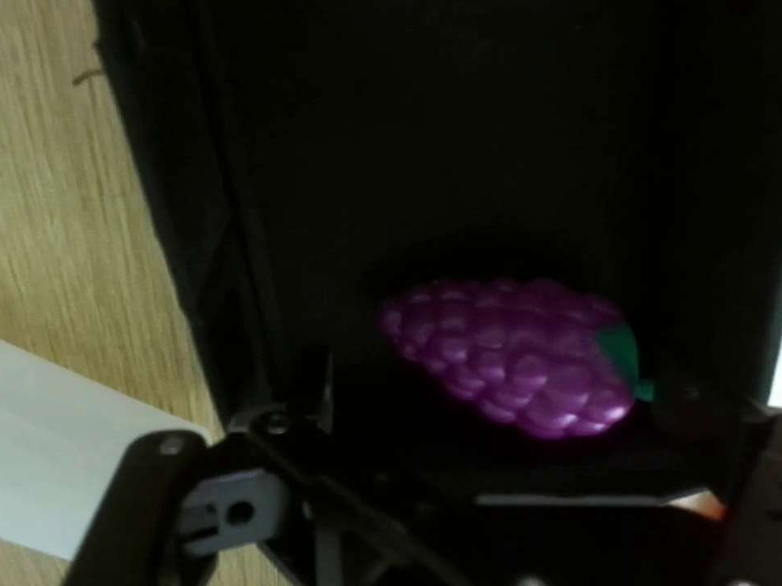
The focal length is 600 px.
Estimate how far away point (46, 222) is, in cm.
18.2
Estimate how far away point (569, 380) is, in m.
0.163
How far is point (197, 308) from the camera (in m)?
0.135
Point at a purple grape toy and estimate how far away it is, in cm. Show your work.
Pixel: (501, 336)
Edges: (508, 279), (508, 423)
Size in the image = 423 - 279 = 144 px
Physical size ≈ 4.3 cm
Depth = focal length * physical size / size in the image = 600 * 4.3 / 144 = 17.9 cm
